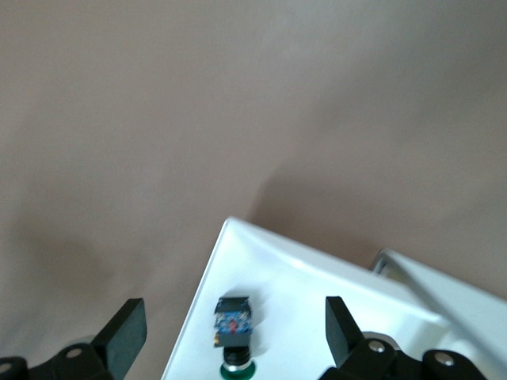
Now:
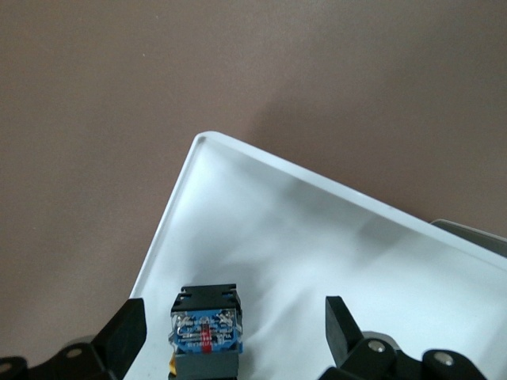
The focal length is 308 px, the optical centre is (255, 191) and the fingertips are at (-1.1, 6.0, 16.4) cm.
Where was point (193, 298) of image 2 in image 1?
[226, 305]
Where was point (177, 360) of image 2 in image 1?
[218, 337]
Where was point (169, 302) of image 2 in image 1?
[212, 305]
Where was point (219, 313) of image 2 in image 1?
[239, 313]
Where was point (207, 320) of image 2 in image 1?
[233, 316]
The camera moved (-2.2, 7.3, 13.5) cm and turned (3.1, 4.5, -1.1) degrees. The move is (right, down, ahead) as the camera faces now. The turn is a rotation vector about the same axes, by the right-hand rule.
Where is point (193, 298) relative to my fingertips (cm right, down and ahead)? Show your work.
Match in image 1: (226, 305)
Lens distortion: small
Without the rotation = (226, 305) rotated by (-3.1, -4.5, 1.1) degrees = (198, 325)
Parallax in y = 325 − 298 = 27 px
Pixels from centre = 325 − 191 = 134 px
Depth = (focal length × move down − pixels from centre × move ahead) ÷ parallax = (308 × 7.3 − 134 × 13.5) ÷ 27 = (2248.4 − 1809) ÷ 27 = 439.4 ÷ 27 = 16.3 cm
Right of the camera = (x − centre x) × depth ÷ focal length = (193 − 255) × 16.3 ÷ 308 = -3.3 cm
Down from the camera = (y − centre y) × depth ÷ focal length = (298 − 191) × 16.3 ÷ 308 = 5.7 cm
Offset = (right, down, depth) − fingertips = (-3.3, 5.7, 16.3) − (-1.1, 6.0, 16.4) = (-2.2, -0.3, -0.1) cm
Is that point where the fingertips would close? maybe
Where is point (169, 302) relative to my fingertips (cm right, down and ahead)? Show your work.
Match in image 1: (212, 305)
Lens distortion: small
Without the rotation = (212, 305) rotated by (-3.1, -4.5, 1.1) degrees = (183, 325)
Parallax in y = 325 − 302 = 23 px
Pixels from centre = 325 − 191 = 134 px
Depth = (focal length × move down − pixels from centre × move ahead) ÷ parallax = (308 × 7.3 − 134 × 13.5) ÷ 23 = (2248.4 − 1809) ÷ 23 = 439.4 ÷ 23 = 19.1 cm
Right of the camera = (x − centre x) × depth ÷ focal length = (169 − 255) × 19.1 ÷ 308 = -5.3 cm
Down from the camera = (y − centre y) × depth ÷ focal length = (302 − 191) × 19.1 ÷ 308 = 6.9 cm
Offset = (right, down, depth) − fingertips = (-5.3, 6.9, 19.1) − (-1.1, 6.0, 16.4) = (-4.2, 0.9, 2.7) cm
Is that point where the fingertips would close? no
